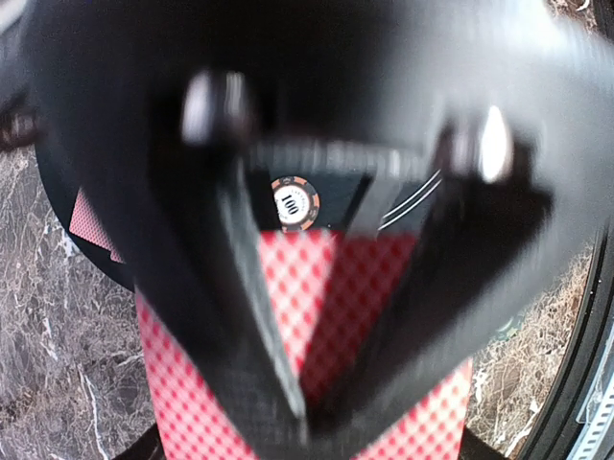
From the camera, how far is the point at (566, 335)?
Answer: 0.214 metres
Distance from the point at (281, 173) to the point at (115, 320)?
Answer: 0.185 metres
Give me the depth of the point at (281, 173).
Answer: 0.232 metres
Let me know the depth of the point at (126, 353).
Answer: 0.243 metres
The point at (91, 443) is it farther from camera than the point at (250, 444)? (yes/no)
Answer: Yes
